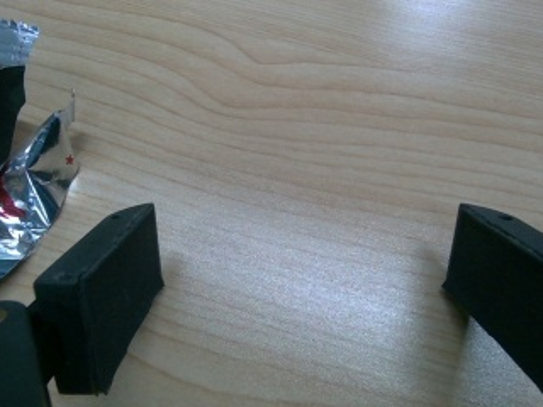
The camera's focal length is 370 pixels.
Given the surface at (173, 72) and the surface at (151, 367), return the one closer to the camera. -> The surface at (151, 367).
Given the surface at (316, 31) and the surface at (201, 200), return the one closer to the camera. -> The surface at (201, 200).
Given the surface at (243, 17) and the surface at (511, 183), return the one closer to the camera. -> The surface at (511, 183).
